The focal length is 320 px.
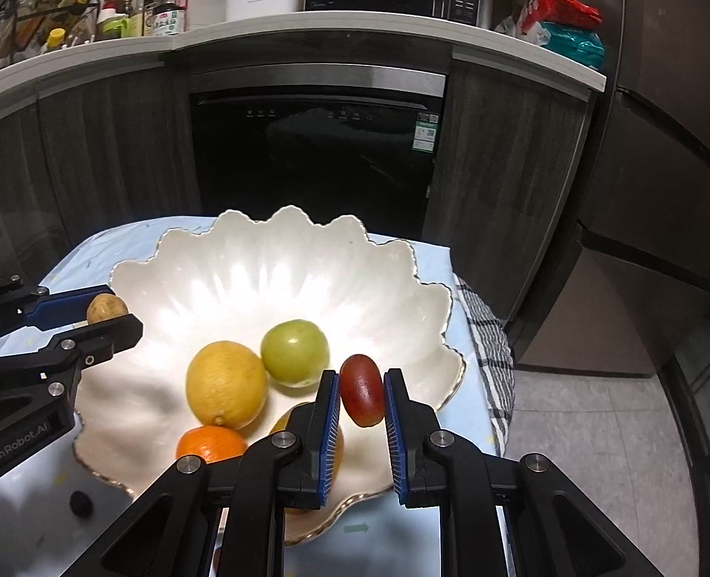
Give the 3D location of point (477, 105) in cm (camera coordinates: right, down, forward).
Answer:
(24.7, -37.5, 52.9)

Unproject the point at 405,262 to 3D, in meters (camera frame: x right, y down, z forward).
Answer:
(0.041, -0.021, 0.252)

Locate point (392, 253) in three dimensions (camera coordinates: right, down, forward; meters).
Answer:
(0.031, -0.029, 0.262)

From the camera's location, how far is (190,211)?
2.557ft

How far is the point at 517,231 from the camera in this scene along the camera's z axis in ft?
2.26

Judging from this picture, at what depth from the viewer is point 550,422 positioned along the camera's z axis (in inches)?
27.51

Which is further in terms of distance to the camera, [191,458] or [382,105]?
[382,105]

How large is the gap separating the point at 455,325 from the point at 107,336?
270 millimetres

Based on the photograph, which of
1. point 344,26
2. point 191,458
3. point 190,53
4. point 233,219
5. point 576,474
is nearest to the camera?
point 191,458

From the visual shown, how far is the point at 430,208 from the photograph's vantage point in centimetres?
69.8

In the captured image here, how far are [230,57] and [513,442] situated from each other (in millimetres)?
1142

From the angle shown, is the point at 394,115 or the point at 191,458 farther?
the point at 394,115

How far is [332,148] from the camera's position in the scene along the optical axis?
0.65 metres

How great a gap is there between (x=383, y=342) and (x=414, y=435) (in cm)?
16.4

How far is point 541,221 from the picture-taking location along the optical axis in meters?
0.66

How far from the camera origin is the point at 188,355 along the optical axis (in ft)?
0.77

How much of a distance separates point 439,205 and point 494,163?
164 mm

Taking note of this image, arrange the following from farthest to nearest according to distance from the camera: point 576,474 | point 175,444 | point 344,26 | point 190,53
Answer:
point 576,474 → point 190,53 → point 344,26 → point 175,444

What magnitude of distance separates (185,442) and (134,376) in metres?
0.10

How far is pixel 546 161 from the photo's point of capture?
566 mm

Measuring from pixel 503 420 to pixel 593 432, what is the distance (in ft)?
2.62

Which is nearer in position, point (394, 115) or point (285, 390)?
point (285, 390)

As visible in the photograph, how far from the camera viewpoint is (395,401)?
0.10 m
